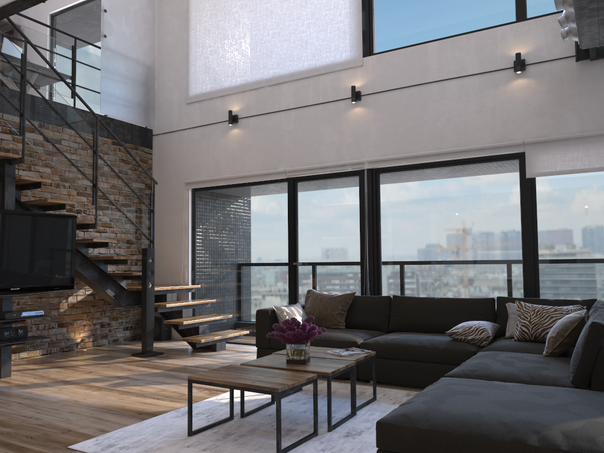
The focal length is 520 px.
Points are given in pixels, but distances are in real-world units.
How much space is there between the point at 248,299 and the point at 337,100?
8.72 feet

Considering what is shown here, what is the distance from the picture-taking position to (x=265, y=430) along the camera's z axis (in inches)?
123

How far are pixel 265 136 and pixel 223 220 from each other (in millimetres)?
1239

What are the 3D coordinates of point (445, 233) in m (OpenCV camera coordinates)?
(1.47, -0.01, 5.38)

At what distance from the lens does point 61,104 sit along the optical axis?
5.16 m

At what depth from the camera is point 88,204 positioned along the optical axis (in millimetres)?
6520

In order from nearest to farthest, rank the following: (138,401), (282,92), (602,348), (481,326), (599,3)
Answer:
(602,348), (599,3), (138,401), (481,326), (282,92)

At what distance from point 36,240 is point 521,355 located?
426 centimetres

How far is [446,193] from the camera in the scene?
5392mm

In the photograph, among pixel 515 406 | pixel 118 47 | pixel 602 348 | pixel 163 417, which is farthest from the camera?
pixel 118 47

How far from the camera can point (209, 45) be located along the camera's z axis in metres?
7.00

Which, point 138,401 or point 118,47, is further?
point 118,47

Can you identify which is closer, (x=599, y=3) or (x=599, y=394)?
(x=599, y=394)

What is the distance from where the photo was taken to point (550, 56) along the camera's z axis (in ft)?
16.0

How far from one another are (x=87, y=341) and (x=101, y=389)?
2393mm

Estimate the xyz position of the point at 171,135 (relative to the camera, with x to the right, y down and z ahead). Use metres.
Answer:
(-1.81, -1.38, 7.29)

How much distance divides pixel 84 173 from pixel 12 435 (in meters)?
2.91

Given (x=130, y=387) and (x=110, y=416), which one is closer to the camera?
(x=110, y=416)

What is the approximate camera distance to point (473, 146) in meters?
5.15

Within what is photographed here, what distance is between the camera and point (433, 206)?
5.46m

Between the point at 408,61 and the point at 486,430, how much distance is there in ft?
14.5

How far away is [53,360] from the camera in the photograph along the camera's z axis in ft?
18.5

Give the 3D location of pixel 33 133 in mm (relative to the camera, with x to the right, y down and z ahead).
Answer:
(-2515, -951, 4896)
